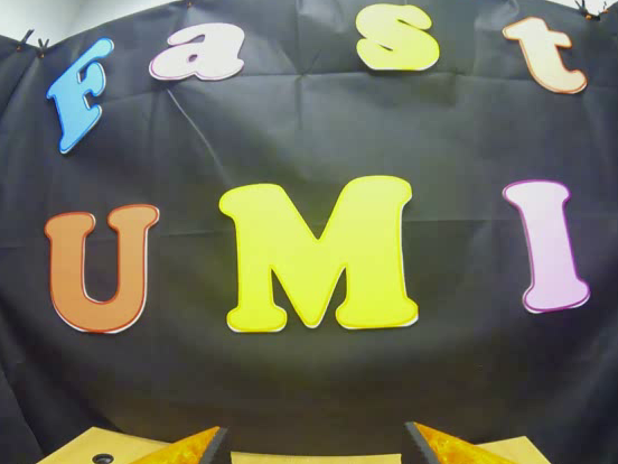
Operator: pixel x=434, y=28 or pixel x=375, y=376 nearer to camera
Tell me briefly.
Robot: Pixel x=375, y=376, by the look of it.
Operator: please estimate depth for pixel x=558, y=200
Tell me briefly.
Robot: Roughly 25.3 inches.
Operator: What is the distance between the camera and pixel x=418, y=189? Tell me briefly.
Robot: Around 26.3 inches.
